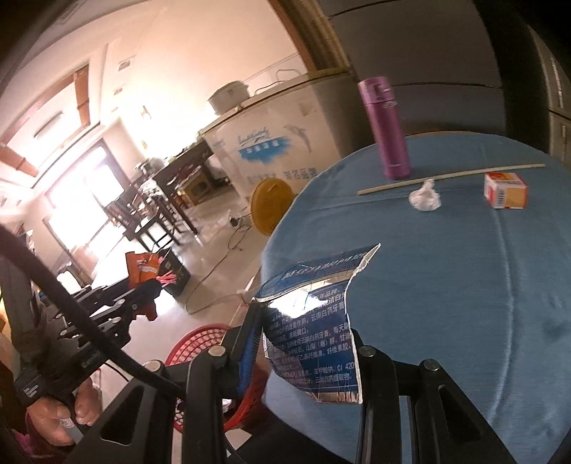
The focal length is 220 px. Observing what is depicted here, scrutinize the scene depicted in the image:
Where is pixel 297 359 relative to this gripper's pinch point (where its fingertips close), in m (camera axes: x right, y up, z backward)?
(0.003, -0.012, 0.040)

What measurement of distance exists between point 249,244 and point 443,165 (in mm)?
1407

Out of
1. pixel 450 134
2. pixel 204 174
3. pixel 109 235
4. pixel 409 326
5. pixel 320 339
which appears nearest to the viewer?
pixel 320 339

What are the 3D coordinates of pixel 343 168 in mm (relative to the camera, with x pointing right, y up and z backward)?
(148, 225, -554)

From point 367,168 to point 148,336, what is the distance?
1832 mm

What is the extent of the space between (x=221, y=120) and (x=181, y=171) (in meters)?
1.09

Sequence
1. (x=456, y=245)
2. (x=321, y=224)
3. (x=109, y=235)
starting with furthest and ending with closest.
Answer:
(x=109, y=235) > (x=321, y=224) > (x=456, y=245)

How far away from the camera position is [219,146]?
58.51 inches

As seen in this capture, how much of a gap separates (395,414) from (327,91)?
1183mm

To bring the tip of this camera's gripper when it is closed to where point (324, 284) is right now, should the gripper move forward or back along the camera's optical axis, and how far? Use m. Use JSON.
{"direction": "back", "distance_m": 0.035}

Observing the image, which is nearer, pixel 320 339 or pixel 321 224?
pixel 320 339

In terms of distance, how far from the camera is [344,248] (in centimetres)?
34.4

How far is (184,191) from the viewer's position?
297.9 cm

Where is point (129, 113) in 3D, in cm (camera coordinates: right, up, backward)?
(-349.3, 303.2, -310.7)

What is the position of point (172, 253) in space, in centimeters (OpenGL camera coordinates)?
(-89.0, -1.1, -152.1)

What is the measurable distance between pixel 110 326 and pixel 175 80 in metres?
3.22

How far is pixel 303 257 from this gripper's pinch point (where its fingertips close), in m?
0.24

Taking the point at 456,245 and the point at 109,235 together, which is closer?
the point at 456,245

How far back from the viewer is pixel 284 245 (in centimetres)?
40.9

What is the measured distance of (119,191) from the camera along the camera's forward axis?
383.9cm

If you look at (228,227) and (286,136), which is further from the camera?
(228,227)

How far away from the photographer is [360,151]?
60.4cm

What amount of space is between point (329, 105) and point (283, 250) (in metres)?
0.89

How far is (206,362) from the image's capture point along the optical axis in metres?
0.07

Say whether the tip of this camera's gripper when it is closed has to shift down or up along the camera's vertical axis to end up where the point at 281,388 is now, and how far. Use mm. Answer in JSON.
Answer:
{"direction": "down", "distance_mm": 140}

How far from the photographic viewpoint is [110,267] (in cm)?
309.8

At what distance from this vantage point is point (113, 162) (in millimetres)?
3574
